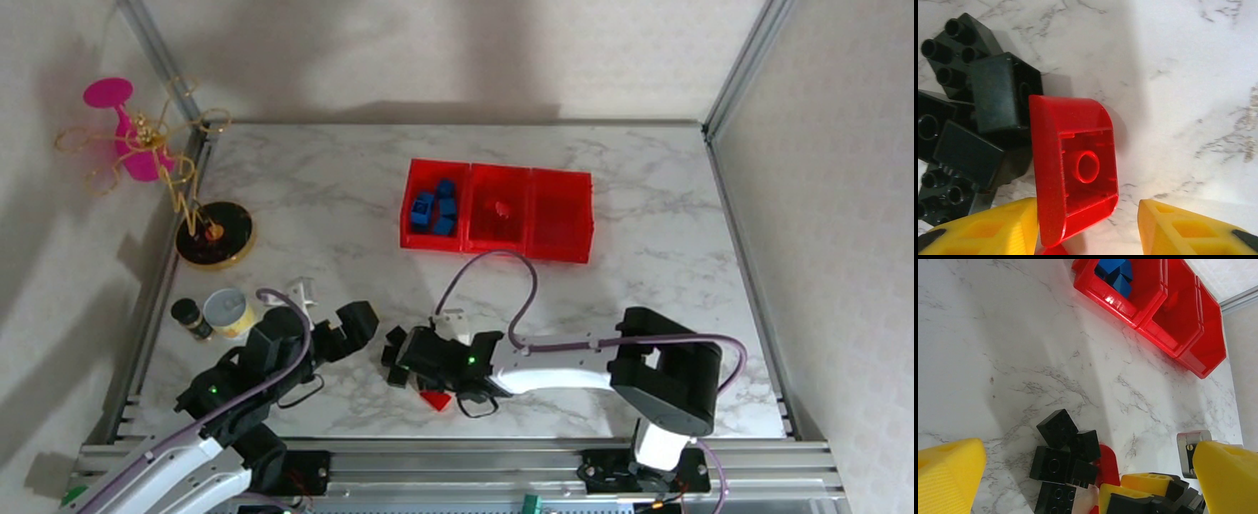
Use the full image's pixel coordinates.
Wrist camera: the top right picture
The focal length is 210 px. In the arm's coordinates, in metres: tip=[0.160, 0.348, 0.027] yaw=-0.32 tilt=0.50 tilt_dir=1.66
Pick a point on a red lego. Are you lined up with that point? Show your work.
Red lego: at (1077, 170)
Going straight down, the gripper lands at: (1089, 209)
Error right in the image ≈ -0.001 m
Error up in the image ≈ 0.020 m
Image right, in the arm's axes = (cos(yaw), sin(yaw)) = (cos(-0.32), sin(-0.32)) = (0.949, -0.315)
Image up, in the arm's axes = (-sin(yaw), cos(yaw)) = (0.315, 0.949)
Move = error right × image right + error up × image up = -0.001 × (0.949, -0.315) + 0.020 × (0.315, 0.949) = (0.005, 0.019) m
New position = tip + move = (0.160, 0.348) + (0.005, 0.019) = (0.165, 0.367) m
Distance to move = √(0.005² + 0.019²) = 0.01965 m
Lined up (within 0.02 m)? 0.01965 < 0.02, so yes
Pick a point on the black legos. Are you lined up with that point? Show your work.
Black legos: at (987, 101)
Going straight down, the gripper lands at: (1089, 209)
Error right in the image ≈ -0.038 m
Error up in the image ≈ 0.048 m
Image right, in the arm's axes = (cos(yaw), sin(yaw)) = (cos(-0.32), sin(-0.32)) = (0.949, -0.315)
Image up, in the arm's axes = (-sin(yaw), cos(yaw)) = (0.315, 0.949)
Move = error right × image right + error up × image up = -0.038 × (0.949, -0.315) + 0.048 × (0.315, 0.949) = (-0.021, 0.058) m
New position = tip + move = (0.160, 0.348) + (-0.021, 0.058) = (0.139, 0.406) m
Distance to move = √((-0.021)² + 0.058²) = 0.062 m
Lined up (within 0.02 m)? 0.062 ≥ 0.02, so no
